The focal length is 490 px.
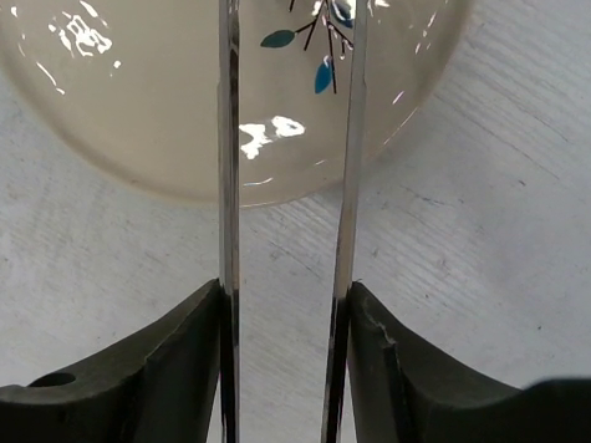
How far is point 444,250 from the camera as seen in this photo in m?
0.215

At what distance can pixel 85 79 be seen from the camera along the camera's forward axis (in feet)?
0.707

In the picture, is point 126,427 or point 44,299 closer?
point 126,427

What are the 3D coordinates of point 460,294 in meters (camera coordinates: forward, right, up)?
(0.220, 0.076, -0.033)

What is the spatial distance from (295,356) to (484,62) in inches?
6.37

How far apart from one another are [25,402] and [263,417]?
24.1cm

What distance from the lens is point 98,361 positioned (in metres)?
0.084

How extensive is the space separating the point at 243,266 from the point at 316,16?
0.385 feet

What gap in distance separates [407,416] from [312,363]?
7.82 inches

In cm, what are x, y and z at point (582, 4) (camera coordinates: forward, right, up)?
(17.5, 10.4, 7.9)

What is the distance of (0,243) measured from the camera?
0.264 m

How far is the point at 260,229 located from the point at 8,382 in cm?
19.9

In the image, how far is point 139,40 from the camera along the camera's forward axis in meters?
0.205

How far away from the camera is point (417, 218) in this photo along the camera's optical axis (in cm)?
21.3

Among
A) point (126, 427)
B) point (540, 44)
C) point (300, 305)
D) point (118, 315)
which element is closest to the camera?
point (126, 427)

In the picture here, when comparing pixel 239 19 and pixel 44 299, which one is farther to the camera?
pixel 44 299

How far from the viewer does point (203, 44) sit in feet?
0.655

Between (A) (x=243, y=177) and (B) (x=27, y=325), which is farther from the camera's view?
(B) (x=27, y=325)

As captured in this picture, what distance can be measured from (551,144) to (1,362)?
1.048 feet

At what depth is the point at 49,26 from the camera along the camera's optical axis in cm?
21.1

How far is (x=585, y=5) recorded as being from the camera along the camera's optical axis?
17.4 centimetres

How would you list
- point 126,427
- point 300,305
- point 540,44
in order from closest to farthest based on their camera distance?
point 126,427 < point 540,44 < point 300,305

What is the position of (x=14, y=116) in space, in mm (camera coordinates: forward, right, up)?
(237, -135, 51)
